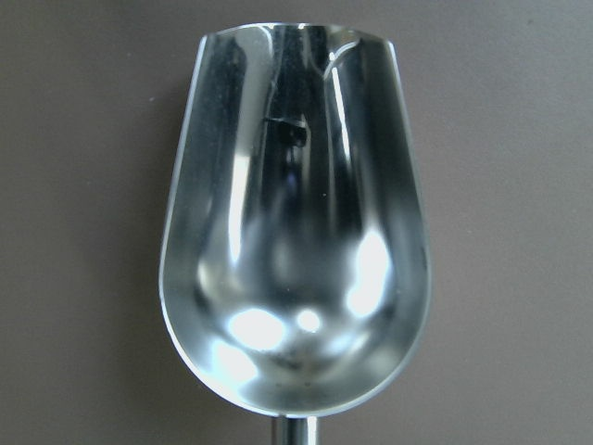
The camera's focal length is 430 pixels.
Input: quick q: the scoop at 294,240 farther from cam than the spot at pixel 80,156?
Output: No.
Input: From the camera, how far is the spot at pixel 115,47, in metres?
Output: 0.179 m.
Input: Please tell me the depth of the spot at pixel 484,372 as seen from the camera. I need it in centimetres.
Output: 20.6 cm.
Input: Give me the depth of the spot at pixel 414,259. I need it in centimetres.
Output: 15.9 cm.
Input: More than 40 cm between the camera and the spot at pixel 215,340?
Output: No.
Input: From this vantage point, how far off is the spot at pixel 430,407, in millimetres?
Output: 209 mm.
